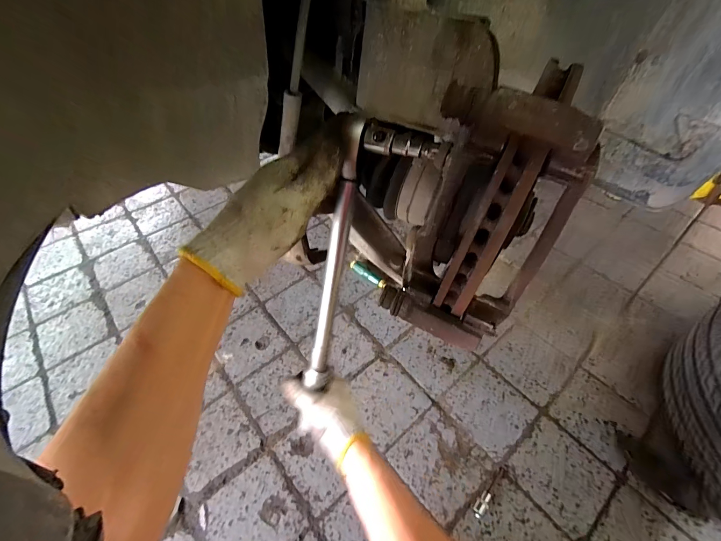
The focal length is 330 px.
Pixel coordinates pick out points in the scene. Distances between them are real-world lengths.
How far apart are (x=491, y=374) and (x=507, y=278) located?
28.4 centimetres

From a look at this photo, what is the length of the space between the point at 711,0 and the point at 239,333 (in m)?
0.947

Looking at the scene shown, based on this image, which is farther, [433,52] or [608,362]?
[608,362]

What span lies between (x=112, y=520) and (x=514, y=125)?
1.199 ft

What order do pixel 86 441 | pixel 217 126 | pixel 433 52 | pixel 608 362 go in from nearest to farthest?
1. pixel 86 441
2. pixel 433 52
3. pixel 217 126
4. pixel 608 362

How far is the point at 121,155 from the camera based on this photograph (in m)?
0.313

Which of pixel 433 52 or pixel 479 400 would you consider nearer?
pixel 433 52

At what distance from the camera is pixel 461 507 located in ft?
1.889

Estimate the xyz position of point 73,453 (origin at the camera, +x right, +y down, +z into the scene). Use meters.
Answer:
(-0.181, 0.116, 0.208)

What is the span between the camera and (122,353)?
0.235 m

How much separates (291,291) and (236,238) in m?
0.639

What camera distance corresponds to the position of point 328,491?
0.594 meters

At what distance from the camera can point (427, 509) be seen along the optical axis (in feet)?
1.896

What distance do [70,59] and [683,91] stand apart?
27.09 inches

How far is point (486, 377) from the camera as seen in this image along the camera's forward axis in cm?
73.0

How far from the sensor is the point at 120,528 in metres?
0.219

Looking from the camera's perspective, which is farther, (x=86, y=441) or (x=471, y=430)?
(x=471, y=430)

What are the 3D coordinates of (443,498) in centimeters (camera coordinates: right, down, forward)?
(14.7, 40.3, 58.5)

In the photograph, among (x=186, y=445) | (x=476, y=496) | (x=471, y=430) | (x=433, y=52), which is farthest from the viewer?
(x=471, y=430)

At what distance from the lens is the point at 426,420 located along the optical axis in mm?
671

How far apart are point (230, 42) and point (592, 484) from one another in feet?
2.835

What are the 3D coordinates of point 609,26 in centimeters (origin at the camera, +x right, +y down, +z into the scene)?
(35.2, -34.5, 46.9)

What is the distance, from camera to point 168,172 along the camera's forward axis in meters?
0.363
